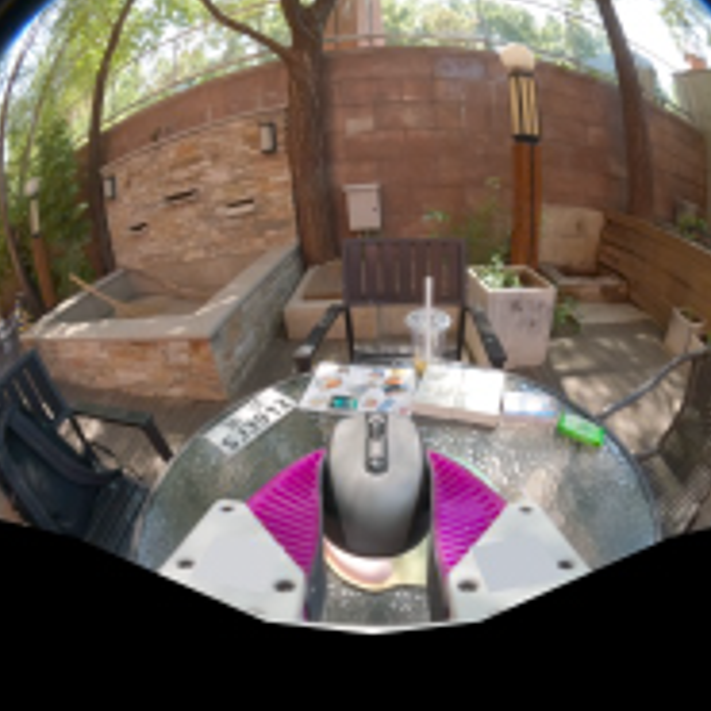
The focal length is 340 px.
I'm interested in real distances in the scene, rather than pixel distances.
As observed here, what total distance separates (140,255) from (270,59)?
9.009ft

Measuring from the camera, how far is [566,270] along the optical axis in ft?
10.16

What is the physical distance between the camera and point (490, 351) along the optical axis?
872 millimetres

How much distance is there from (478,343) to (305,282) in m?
1.59

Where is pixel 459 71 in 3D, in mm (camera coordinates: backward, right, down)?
(-2288, 992, -2787)

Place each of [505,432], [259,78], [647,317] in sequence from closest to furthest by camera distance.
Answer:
1. [505,432]
2. [647,317]
3. [259,78]

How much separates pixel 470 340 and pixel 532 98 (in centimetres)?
168.2

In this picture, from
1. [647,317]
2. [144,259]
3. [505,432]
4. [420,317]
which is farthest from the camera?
[144,259]

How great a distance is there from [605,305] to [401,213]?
224.4 centimetres

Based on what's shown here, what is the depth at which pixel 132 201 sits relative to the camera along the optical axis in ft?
9.98

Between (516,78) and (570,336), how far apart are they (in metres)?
1.90

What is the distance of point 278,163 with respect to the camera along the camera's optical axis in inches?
109.42

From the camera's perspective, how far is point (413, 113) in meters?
2.61

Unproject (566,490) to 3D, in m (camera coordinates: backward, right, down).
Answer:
(-0.392, 0.305, 0.206)

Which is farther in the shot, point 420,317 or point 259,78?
point 259,78

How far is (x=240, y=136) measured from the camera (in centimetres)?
264.1

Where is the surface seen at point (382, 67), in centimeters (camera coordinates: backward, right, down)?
(-236.9, 22.0, -280.3)

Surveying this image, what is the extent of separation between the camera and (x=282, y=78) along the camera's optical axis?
246.9 cm

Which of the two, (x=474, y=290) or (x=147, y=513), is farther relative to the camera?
(x=474, y=290)

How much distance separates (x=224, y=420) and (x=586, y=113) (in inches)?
163.89

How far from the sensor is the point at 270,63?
2369 millimetres

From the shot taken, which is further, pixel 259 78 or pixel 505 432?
pixel 259 78

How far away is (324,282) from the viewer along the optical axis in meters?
2.69
